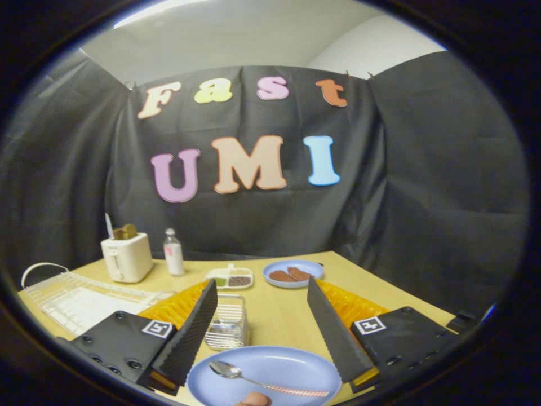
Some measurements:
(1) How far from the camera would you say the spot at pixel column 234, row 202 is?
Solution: about 95.7 centimeters
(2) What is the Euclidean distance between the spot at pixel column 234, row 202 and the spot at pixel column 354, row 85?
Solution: about 129.3 centimeters
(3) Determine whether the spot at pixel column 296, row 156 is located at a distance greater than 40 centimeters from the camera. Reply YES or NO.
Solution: YES
